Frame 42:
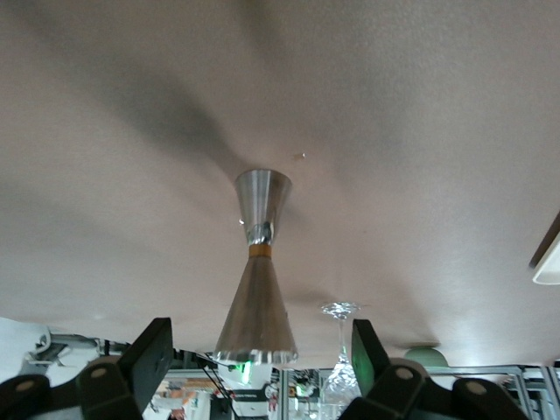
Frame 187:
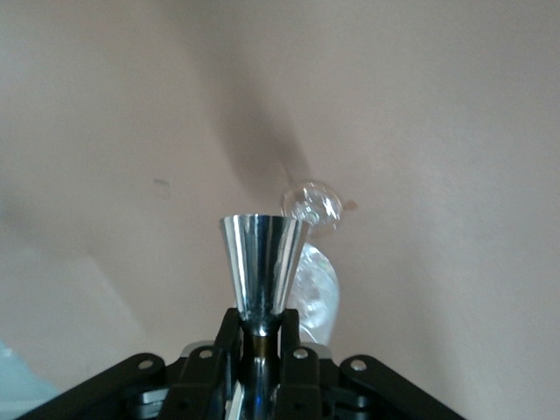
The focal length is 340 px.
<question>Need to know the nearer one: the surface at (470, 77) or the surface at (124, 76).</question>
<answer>The surface at (470, 77).</answer>
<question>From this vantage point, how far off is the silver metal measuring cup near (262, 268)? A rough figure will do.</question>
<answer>Approx. 0.14 meters.</answer>
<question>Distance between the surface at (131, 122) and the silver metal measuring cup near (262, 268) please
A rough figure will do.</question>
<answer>Approx. 0.31 meters.</answer>
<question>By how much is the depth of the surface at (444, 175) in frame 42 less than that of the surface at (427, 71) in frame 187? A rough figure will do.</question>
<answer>0.07 meters.</answer>
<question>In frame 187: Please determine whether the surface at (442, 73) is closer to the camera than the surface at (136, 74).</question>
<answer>Yep.</answer>
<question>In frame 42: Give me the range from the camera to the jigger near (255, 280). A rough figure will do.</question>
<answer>Approx. 0.20 meters.</answer>
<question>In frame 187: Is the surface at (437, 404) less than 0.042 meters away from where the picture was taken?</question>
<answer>Nope.</answer>
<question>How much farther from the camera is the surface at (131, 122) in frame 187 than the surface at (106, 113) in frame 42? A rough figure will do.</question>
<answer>0.20 meters.</answer>
